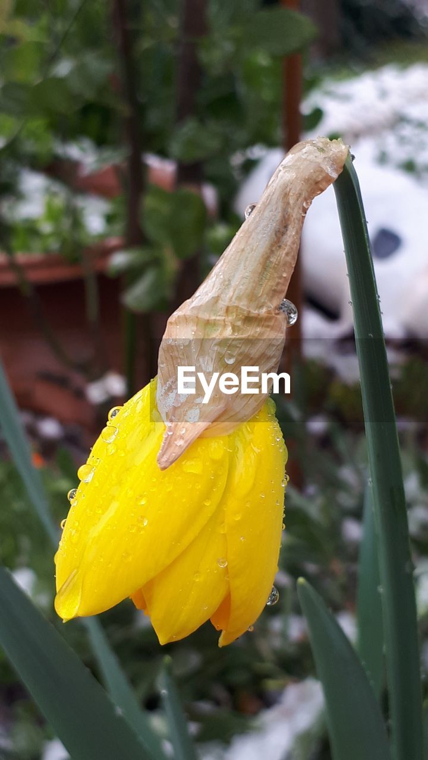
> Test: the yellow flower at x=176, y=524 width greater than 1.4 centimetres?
Yes
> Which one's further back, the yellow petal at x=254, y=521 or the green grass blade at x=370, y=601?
green grass blade
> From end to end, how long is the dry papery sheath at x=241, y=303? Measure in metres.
0.049
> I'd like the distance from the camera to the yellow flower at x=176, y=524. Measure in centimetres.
13.6
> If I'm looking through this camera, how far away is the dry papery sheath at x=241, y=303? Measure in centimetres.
14.0
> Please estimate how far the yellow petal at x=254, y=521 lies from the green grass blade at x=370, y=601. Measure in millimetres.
76
